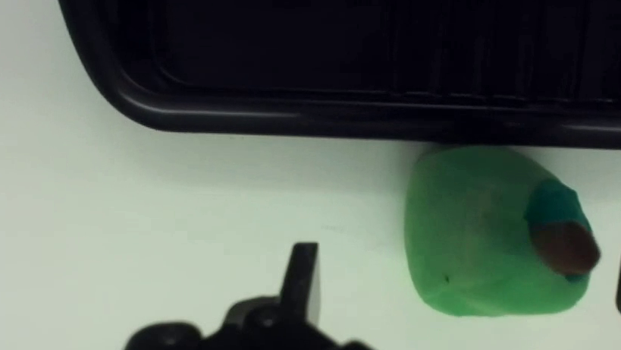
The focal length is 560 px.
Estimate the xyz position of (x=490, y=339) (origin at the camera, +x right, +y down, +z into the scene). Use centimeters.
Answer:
(8.0, 7.4, 24.1)

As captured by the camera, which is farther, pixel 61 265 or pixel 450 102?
pixel 61 265

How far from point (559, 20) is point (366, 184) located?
0.10 meters

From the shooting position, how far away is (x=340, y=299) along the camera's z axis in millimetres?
248

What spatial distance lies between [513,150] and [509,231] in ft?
0.19

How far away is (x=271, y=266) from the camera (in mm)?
250

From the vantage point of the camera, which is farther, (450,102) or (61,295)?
(61,295)

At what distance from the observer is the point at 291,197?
0.24 m

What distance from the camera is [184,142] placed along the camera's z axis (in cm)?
24.7

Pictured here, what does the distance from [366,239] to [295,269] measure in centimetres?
10.8

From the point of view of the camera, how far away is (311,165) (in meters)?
0.24

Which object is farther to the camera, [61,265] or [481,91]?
[61,265]

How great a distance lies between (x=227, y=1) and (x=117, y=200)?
0.10 metres

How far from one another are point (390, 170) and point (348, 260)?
44 mm

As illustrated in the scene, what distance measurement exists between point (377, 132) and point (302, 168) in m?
0.04

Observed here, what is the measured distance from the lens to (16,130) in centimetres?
25.7

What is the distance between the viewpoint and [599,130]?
0.20 m

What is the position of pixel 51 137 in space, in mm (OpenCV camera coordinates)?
(-113, -16, 255)

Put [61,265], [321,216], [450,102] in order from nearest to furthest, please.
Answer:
[450,102] → [321,216] → [61,265]

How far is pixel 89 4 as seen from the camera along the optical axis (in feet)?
0.72

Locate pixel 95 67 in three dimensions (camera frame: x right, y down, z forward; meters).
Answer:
(-0.082, -0.041, 0.223)

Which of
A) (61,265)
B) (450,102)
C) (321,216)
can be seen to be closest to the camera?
(450,102)

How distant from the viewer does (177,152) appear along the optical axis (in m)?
0.25
